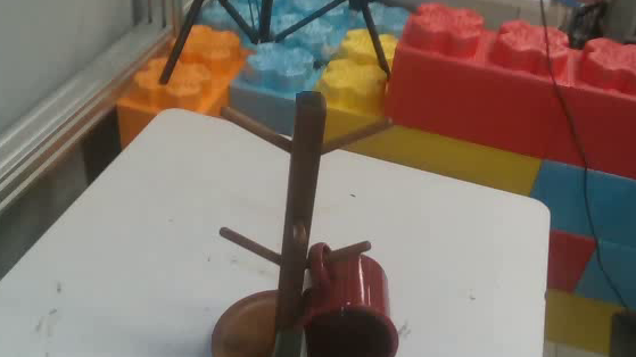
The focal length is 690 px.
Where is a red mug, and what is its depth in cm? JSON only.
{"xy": [350, 333], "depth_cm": 68.5}
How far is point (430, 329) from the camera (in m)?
0.780
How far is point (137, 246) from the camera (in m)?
0.825
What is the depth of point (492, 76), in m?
1.149
